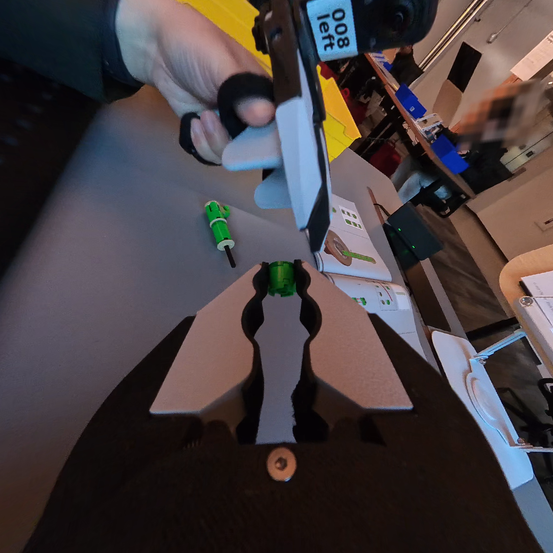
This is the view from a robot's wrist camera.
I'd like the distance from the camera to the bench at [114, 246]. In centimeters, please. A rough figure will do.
21 centimeters
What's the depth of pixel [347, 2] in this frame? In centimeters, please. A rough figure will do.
17 centimeters
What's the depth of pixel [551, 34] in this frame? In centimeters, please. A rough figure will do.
235 centimeters
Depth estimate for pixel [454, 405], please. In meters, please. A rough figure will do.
0.06 meters
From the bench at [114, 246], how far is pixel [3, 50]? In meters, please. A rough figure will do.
0.16 meters
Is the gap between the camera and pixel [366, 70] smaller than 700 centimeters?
yes
